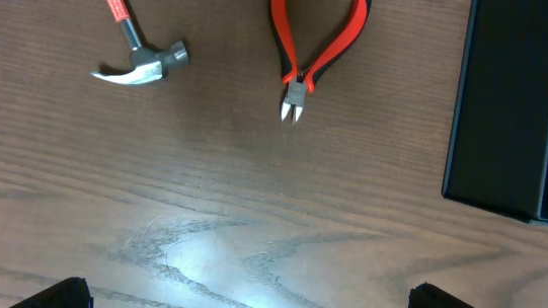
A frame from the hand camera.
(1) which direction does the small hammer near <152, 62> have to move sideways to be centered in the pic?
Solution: Right
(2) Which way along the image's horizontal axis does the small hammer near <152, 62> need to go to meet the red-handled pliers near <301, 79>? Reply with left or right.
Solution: Right
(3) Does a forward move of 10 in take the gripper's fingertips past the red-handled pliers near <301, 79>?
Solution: Yep
